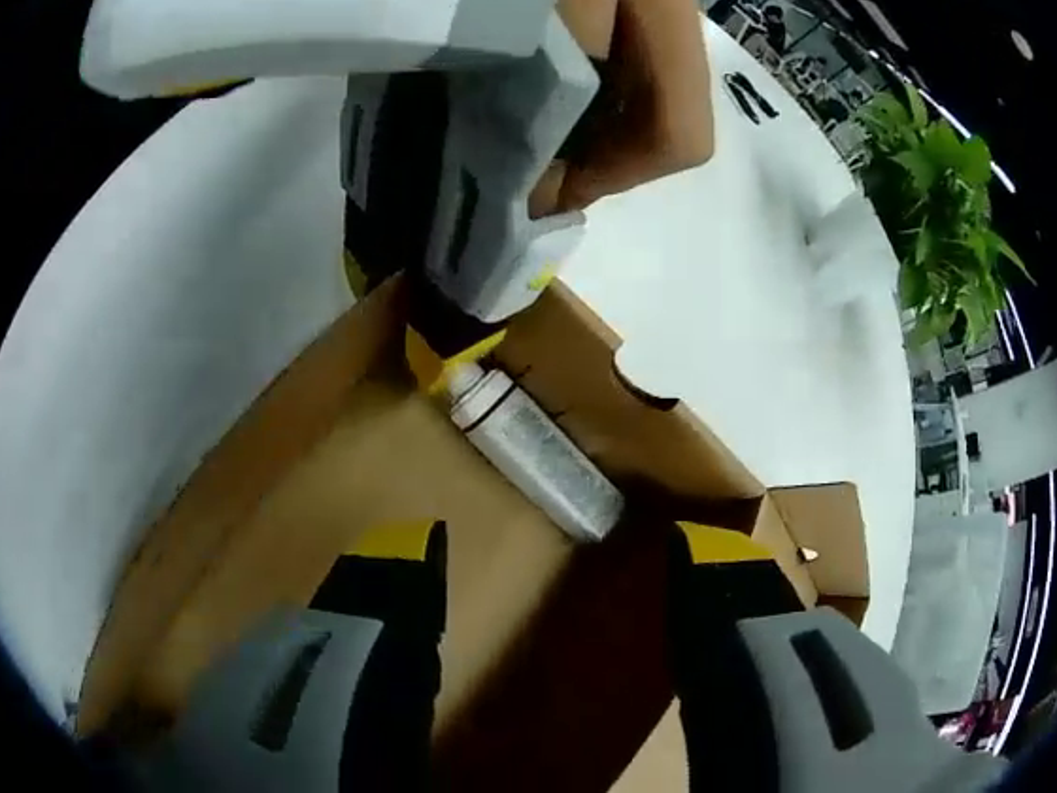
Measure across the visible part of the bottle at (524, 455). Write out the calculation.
Actual span ~ 3.3 cm
Edge pixels: (504, 476), (556, 424)
Apparent span = sqrt((556 - 504)**2 + (476 - 424)**2) = 74 px
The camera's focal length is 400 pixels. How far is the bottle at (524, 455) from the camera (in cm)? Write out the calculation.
Distance = focal length * actual span / apparent span = 400 * 3.3 / 74 = 17.8 cm
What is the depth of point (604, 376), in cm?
13.6
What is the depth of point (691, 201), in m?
0.344
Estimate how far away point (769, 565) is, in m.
0.077
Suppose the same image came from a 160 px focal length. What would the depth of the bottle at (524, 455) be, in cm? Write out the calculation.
Distance = focal length * actual span / apparent span = 160 * 3.3 / 74 = 7.1 cm
